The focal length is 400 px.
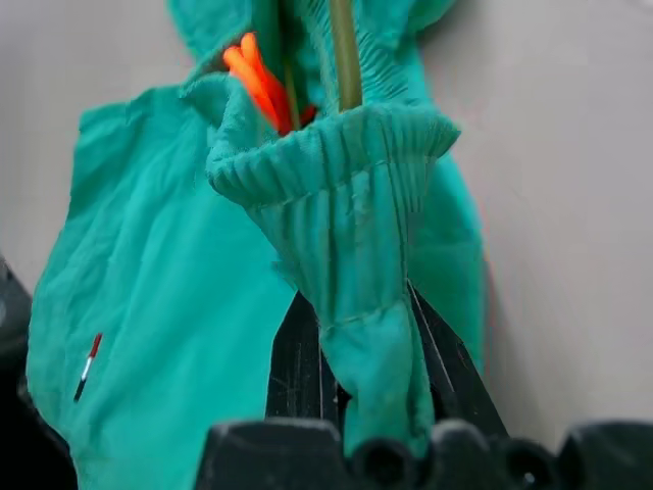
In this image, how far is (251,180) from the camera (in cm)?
6.4

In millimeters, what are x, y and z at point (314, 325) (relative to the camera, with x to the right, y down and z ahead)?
(-1, 14, 68)

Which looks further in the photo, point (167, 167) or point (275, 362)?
point (167, 167)

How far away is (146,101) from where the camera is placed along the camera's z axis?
23.5 centimetres

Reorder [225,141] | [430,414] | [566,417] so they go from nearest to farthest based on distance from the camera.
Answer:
[430,414], [225,141], [566,417]

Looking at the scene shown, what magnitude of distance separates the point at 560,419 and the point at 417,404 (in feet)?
0.45

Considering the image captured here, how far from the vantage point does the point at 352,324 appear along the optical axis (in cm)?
6.4

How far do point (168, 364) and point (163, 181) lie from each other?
9.7 centimetres

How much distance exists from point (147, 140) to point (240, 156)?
0.19 metres

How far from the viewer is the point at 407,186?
0.07 m

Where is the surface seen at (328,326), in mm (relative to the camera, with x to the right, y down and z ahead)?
(1, 13, 66)

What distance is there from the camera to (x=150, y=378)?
18.3 centimetres

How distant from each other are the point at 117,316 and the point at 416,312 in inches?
7.08

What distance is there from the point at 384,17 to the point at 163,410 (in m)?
0.19

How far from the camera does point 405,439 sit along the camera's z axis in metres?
0.06

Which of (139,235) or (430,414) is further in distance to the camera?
(139,235)

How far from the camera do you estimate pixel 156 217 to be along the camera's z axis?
21.3 centimetres

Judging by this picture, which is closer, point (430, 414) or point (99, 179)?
point (430, 414)

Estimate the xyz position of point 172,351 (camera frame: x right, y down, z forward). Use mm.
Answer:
(-68, 50, 184)

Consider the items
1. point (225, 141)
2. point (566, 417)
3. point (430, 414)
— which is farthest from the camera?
point (566, 417)

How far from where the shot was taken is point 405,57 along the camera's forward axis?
16.8 centimetres

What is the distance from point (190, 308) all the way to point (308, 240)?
0.14 m

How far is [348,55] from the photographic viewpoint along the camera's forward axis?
71 mm
